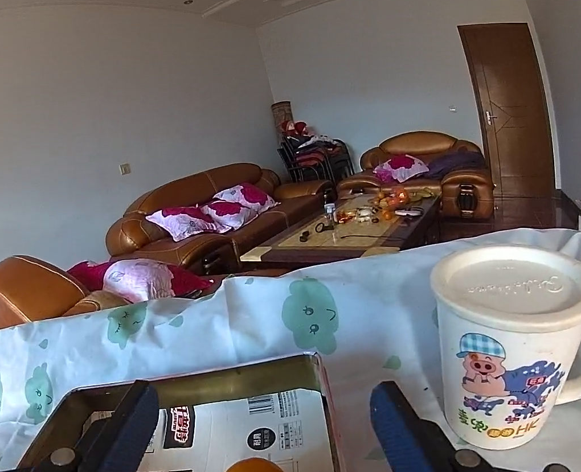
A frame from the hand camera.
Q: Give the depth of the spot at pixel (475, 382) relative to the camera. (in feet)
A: 0.5 ft
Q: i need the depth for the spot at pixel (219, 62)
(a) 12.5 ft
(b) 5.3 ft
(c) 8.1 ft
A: a
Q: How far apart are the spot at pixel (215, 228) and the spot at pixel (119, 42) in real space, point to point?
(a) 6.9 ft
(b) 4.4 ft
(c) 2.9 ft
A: a
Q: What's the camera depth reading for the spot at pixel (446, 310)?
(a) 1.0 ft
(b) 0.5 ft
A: b
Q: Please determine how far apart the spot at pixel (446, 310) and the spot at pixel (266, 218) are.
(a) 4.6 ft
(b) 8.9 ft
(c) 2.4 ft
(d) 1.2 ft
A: b
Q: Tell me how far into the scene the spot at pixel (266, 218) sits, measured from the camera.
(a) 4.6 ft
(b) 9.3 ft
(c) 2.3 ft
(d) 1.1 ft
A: b
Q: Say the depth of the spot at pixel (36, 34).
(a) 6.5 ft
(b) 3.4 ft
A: a
